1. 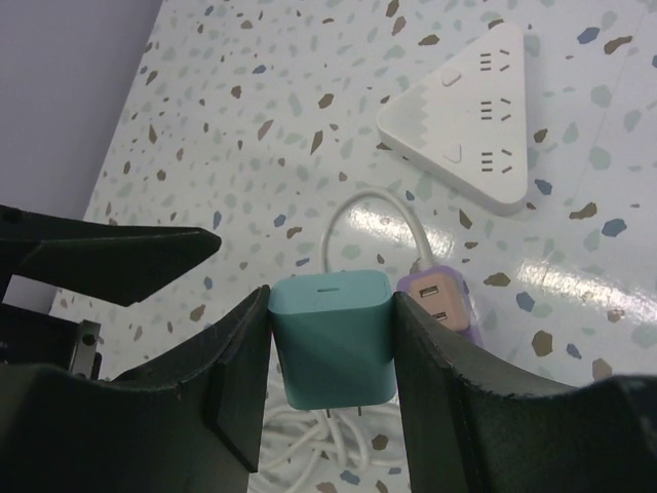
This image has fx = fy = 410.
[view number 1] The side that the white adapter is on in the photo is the right.
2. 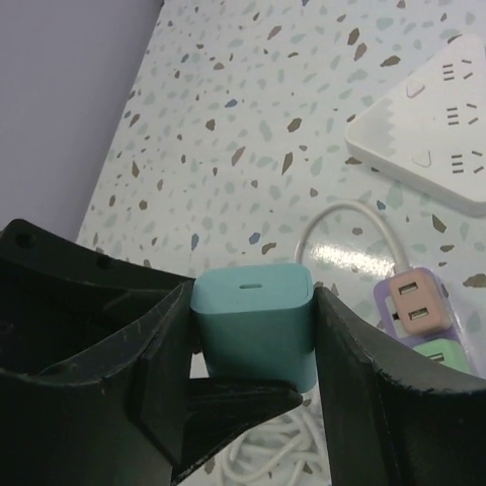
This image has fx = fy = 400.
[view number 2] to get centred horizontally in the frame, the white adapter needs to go left.
